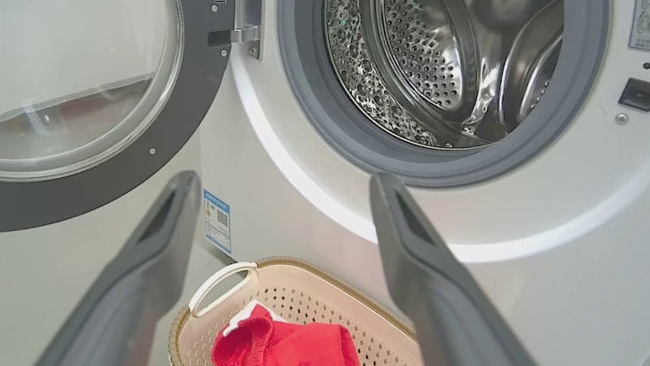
**Given the point at <116, 77> and the point at <253, 28>, return the one farther from the camera. Tell me briefly.**
The point at <253, 28> is more distant.

**For this image, determine the depth of the point at <387, 352>. Tell me briefly.**
Depth: 517 mm.

**If you measured straight from the point at <480, 161> to the point at <523, 77> with a ruler, what would you get? Tell me briefly.**
Roughly 332 mm.

**Work out how far the point at <116, 77> is from the point at <512, 70>. Tell me briefly.**
Estimated: 561 mm.

**Which is the far one, the point at <512, 70> or the point at <581, 251>? Tell me briefly.**
The point at <512, 70> is farther.

**Tell me if the point at <523, 77> is farther away than the point at <480, 161>.**
Yes.

**Between the point at <253, 28> and the point at <581, 251>, what's the distance? Tell me briefly.**
Roughly 377 mm in a straight line.

